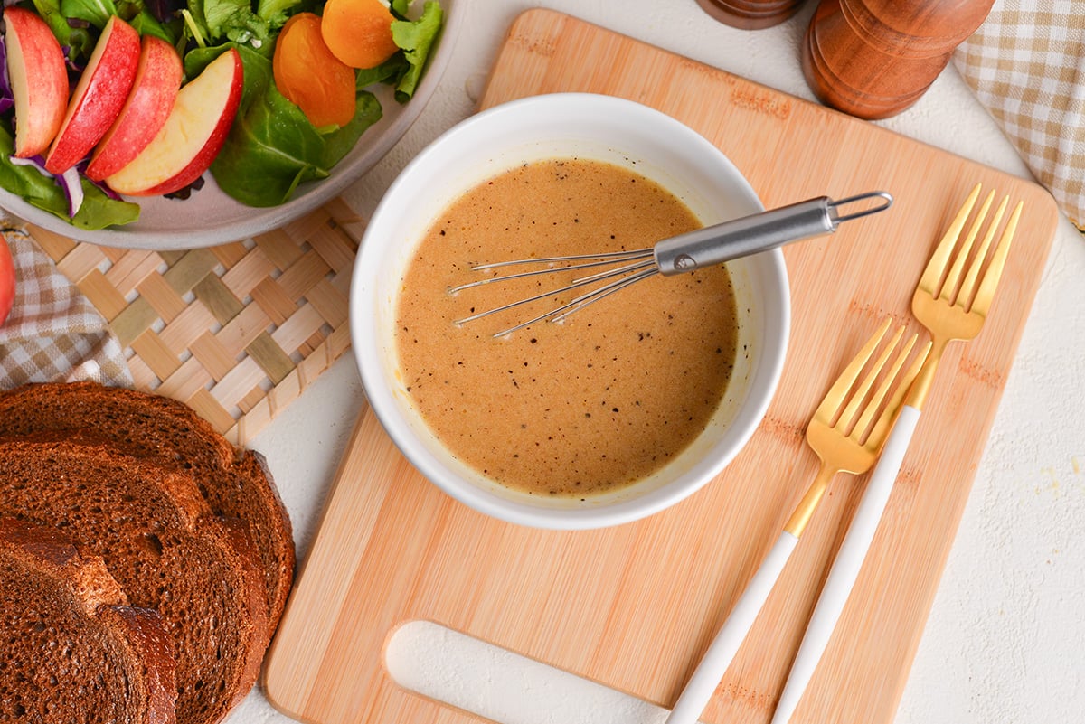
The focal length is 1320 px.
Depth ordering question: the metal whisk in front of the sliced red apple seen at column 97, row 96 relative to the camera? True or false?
true
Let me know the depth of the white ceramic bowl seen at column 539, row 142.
453 mm
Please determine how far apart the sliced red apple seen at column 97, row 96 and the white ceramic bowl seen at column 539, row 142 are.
156 mm
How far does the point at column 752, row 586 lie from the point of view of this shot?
460 mm
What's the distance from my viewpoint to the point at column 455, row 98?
504 mm
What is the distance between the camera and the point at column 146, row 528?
488 mm
